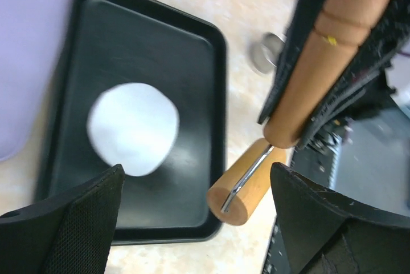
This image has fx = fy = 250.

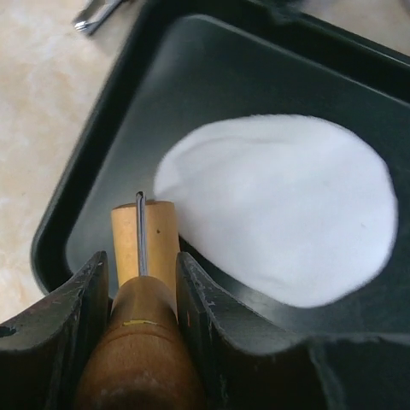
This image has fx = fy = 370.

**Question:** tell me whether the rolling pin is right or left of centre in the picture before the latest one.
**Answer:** right

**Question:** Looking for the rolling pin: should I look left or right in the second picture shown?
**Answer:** left

